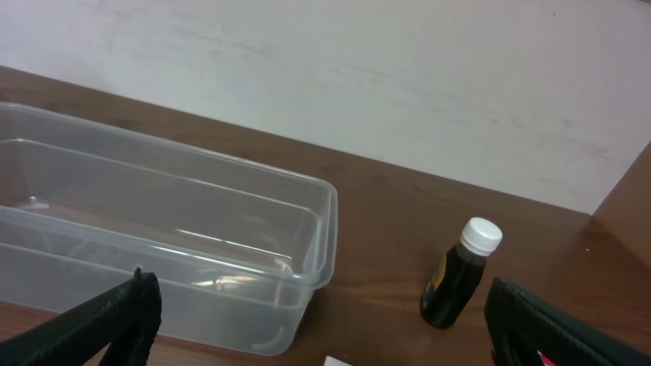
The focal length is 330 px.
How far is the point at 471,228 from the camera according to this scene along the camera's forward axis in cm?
28.4

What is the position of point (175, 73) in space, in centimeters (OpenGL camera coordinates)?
(-25.2, 18.5, -56.3)

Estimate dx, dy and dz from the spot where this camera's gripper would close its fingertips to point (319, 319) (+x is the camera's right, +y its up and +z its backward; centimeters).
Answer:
(-0.2, -9.0, -20.2)

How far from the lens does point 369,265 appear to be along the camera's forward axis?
1.229 ft

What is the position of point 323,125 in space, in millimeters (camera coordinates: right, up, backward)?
(3, 101, -596)

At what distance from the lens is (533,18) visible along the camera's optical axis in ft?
1.64

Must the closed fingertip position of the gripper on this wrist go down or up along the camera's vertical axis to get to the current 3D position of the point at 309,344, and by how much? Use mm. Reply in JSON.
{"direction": "down", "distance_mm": 101}

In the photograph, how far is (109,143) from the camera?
296 millimetres

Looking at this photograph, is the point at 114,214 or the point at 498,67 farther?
the point at 498,67

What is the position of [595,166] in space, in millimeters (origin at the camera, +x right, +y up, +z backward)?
(509, 29, -609)

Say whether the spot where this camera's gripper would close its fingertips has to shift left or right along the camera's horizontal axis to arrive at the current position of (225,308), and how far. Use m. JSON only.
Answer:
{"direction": "left", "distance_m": 0.064}

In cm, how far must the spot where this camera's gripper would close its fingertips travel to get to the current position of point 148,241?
13.9

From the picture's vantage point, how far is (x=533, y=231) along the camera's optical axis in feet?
1.78

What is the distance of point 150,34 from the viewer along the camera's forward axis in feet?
1.75

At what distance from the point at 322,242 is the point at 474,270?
0.484ft

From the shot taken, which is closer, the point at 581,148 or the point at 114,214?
the point at 114,214

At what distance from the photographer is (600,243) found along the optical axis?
564 millimetres

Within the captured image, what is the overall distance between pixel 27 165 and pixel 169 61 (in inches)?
12.14

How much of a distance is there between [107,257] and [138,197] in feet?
0.45

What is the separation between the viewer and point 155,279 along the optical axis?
0.10 meters

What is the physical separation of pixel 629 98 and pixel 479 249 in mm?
506

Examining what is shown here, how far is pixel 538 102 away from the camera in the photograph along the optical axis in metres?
0.56

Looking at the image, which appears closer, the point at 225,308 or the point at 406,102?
the point at 225,308

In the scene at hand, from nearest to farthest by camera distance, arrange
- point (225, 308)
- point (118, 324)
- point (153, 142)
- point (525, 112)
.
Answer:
point (118, 324)
point (225, 308)
point (153, 142)
point (525, 112)

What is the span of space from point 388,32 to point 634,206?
535mm

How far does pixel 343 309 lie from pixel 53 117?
12.40 inches

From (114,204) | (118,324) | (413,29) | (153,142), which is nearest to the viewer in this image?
(118,324)
